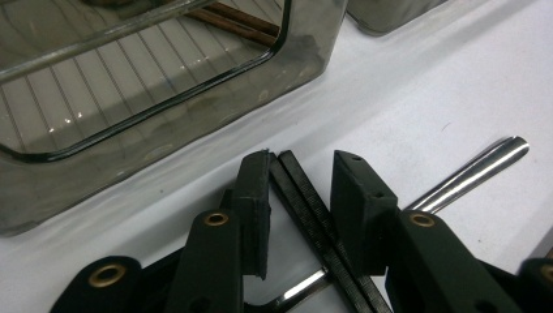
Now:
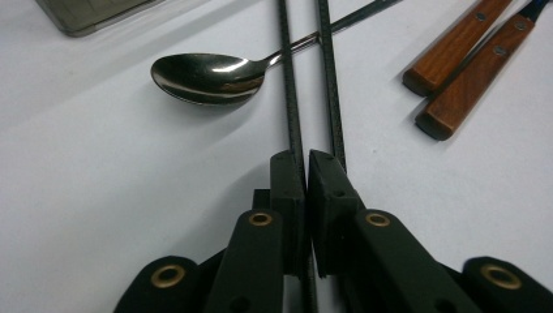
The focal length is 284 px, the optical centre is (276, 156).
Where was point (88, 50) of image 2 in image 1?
[22, 262]
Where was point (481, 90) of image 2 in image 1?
out of view
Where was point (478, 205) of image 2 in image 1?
out of view
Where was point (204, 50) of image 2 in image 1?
hidden
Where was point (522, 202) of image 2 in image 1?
out of view
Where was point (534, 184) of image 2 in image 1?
out of view
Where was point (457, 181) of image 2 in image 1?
out of view
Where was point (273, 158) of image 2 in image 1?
on the gripper
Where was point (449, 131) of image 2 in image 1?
out of view
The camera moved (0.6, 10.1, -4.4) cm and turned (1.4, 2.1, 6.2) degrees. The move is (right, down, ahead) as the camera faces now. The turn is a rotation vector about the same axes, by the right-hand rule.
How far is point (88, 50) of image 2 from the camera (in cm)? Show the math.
In image 1: (22, 262)
Lens distortion: small
Without the rotation = (22, 262) rotated by (-1.4, -2.1, -6.2) degrees = (14, 302)
Shift in y = 302 - 50 = 252 px
Pixels from centre = 302 - 156 = 146 px
Depth = (focal length · move down - pixels from centre · move ahead) / shift = (284 · 10.1 - 146 · (-4.4)) / 252 = (2868.4 - (-642.4)) / 252 = 3510.8 / 252 = 13.9 cm
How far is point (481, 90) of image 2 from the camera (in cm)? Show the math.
In image 1: out of view, so can't triangulate
Estimated depth ≈ 12.9 cm
